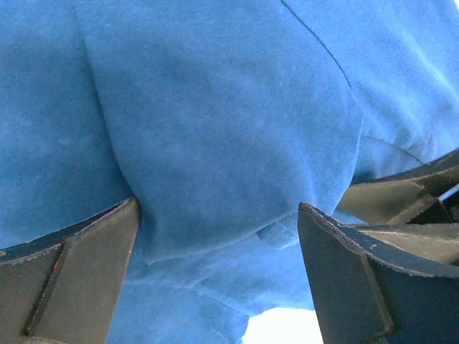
1. The blue cloth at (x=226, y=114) — how far ahead of the fingertips along the approach axis, in mm? Roughly is fine.
approx. 43 mm
2. For the blue cloth, what's the left/right correction for the gripper, in mm? Roughly is fine.
right: 5 mm
